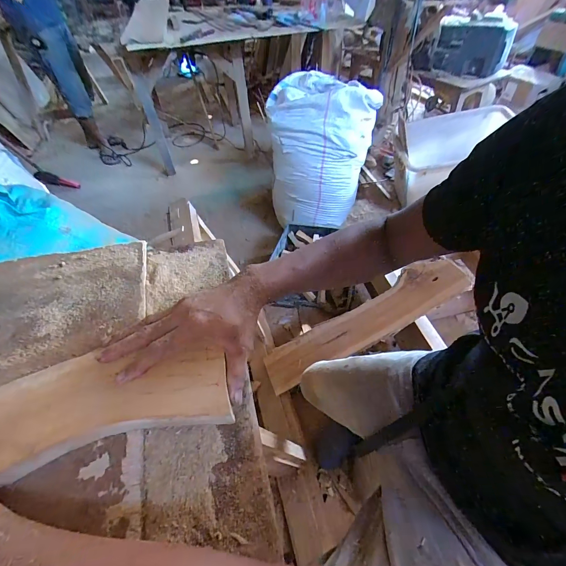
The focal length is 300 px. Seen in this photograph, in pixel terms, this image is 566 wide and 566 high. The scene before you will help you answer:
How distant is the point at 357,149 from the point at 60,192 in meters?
1.873

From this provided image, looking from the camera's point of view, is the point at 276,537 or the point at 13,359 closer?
the point at 276,537

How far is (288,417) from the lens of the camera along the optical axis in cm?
99.7

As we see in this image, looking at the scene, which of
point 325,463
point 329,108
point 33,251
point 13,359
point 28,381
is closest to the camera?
point 28,381

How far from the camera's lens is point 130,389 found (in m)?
0.310

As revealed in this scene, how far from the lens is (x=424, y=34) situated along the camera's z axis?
55.10 inches

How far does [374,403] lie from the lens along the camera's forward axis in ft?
1.920

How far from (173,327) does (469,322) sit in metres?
1.396

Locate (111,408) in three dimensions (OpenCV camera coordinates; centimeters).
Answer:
(-17.2, 12.7, 30.1)

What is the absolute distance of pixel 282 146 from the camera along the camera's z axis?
4.254 feet

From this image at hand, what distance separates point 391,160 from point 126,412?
203.1 centimetres

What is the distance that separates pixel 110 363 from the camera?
1.076 ft

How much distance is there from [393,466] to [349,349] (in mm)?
514

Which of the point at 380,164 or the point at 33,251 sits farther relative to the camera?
the point at 380,164

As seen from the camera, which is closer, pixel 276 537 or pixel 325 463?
pixel 276 537

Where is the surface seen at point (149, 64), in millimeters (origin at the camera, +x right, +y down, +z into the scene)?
(-944, -1551, 2173)

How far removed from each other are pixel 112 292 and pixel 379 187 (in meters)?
1.741

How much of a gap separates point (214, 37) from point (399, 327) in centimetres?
159.3

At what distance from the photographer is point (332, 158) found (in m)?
1.285

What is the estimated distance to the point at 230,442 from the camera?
1.024 ft

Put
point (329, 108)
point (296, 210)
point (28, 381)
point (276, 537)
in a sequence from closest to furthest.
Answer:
point (276, 537) → point (28, 381) → point (329, 108) → point (296, 210)

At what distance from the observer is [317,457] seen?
94.3 cm

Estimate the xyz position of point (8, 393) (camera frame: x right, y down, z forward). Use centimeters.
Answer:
(-28.4, 11.5, 31.3)
